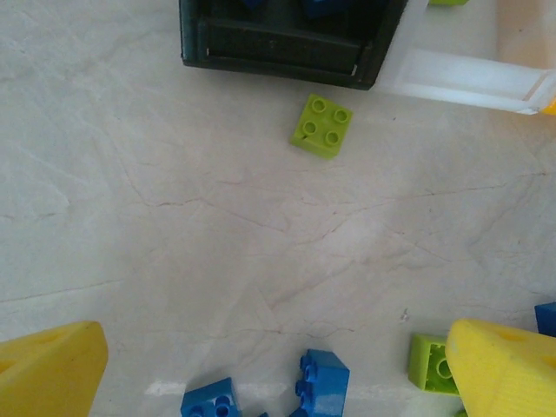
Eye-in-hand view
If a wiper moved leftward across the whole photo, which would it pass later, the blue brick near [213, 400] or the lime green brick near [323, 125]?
the blue brick
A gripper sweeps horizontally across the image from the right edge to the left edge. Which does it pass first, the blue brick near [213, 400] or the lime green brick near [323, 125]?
the lime green brick
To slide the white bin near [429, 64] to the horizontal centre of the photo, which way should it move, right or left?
left
